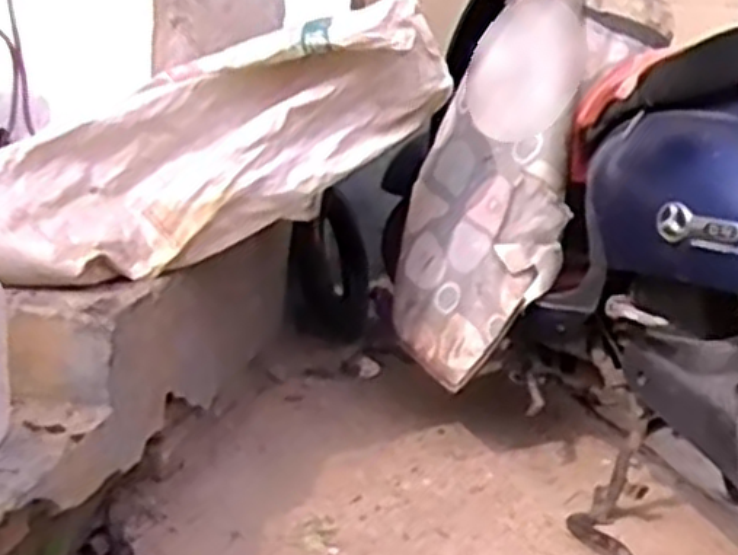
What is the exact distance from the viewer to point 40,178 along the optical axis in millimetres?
1279

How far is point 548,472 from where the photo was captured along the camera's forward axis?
1606 mm

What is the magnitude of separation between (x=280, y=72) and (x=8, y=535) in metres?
0.75

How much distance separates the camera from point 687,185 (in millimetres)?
1233

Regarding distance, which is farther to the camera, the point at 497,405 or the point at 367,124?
the point at 497,405

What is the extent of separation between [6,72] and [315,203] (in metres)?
0.62

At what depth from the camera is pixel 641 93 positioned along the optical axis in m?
1.31

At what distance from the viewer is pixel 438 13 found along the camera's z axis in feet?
7.59

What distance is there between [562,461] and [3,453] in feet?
3.20

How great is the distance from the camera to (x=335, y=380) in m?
1.93

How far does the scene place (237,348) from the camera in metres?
1.68

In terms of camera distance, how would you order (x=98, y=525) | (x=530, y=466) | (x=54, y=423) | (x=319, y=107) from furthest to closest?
(x=530, y=466) → (x=319, y=107) → (x=98, y=525) → (x=54, y=423)

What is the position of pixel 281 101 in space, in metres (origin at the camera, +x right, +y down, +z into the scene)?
(-0.127, -0.255, 1.411)

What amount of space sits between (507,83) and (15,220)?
824 mm

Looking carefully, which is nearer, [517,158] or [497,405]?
[517,158]

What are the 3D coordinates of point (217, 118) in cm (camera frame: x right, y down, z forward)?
(-21.8, -22.7, 139.2)

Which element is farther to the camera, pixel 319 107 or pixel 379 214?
pixel 379 214

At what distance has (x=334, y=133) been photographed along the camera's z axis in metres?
1.45

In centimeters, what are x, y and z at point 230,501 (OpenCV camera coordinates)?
(-21.1, 34.3, 142.5)

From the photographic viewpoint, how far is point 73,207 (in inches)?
50.92

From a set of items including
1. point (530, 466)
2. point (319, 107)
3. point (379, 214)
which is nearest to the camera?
point (319, 107)

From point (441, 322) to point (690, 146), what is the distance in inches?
21.10

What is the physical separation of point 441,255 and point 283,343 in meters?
0.45
